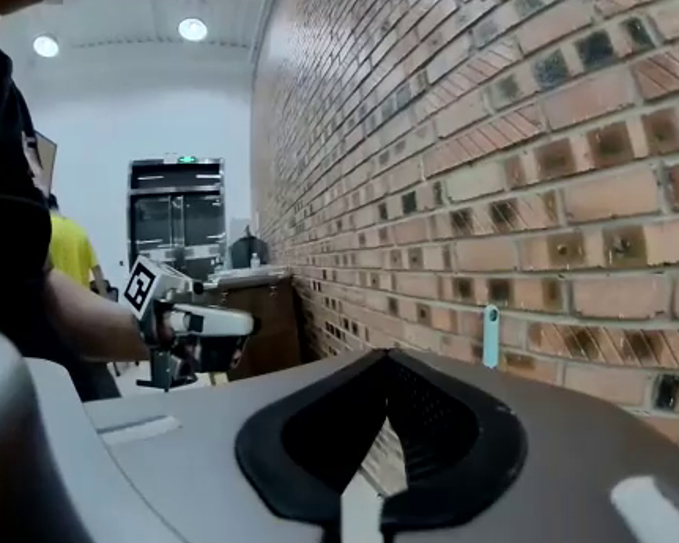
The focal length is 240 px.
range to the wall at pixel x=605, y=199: 154 mm
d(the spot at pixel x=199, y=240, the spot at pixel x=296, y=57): 4326 mm
